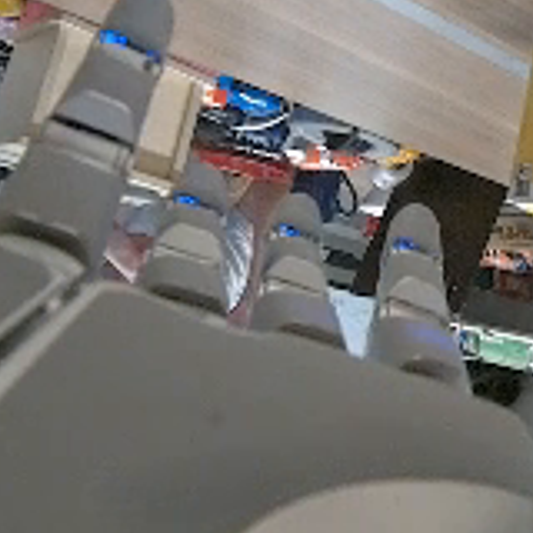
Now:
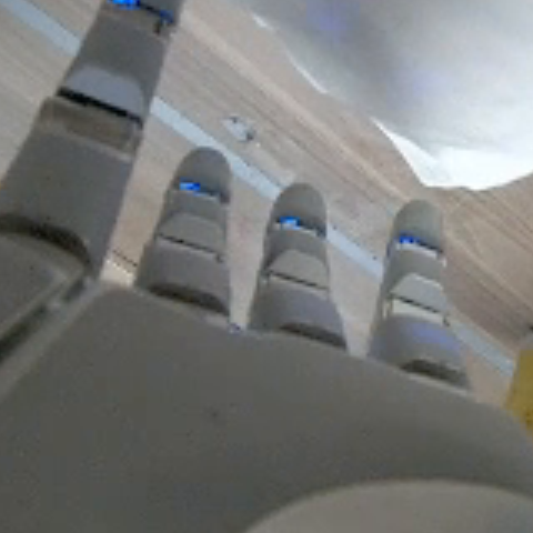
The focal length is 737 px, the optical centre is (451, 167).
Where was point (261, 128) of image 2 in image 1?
out of view
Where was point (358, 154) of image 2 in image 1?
out of view
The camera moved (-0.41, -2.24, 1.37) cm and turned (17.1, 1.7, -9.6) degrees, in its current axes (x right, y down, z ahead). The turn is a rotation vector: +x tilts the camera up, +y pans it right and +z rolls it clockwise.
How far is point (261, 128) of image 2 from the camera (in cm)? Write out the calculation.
Match in image 1: out of view, so can't triangulate
Depth by eye: about 32.2 cm
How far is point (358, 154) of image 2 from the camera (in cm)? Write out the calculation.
Match in image 1: out of view, so can't triangulate
Depth by eye: about 31.2 cm
